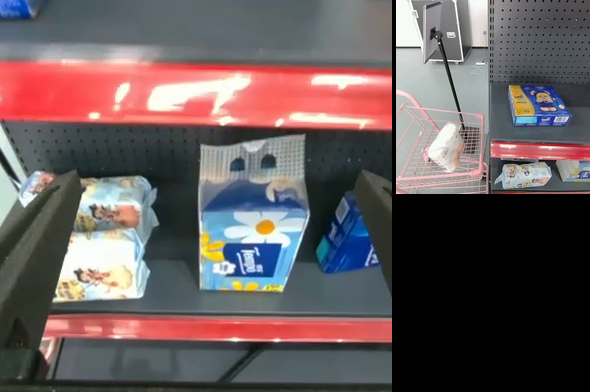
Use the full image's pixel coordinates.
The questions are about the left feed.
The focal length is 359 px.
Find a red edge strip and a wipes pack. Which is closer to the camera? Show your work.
Red edge strip: pixel (201, 87), depth ≈ 23.3 cm
Wipes pack: pixel (102, 245), depth ≈ 51.4 cm
Compare the depths: 23.3 < 51.4
Answer: red edge strip
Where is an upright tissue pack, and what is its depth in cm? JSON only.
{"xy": [254, 224], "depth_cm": 44.7}
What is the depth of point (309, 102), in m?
0.234
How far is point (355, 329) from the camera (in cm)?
56.4
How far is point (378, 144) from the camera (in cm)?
66.0
